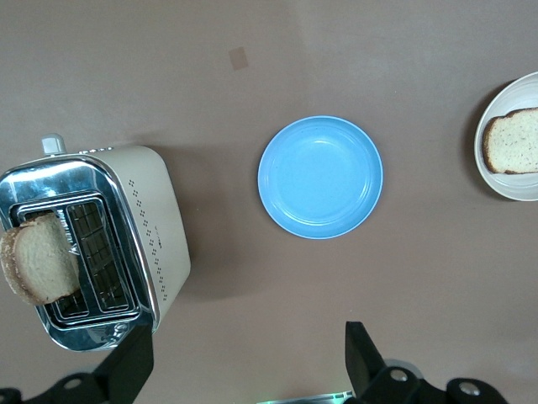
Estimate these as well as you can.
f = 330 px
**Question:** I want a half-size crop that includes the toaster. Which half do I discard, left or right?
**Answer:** right

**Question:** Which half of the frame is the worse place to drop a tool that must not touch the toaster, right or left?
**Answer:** left

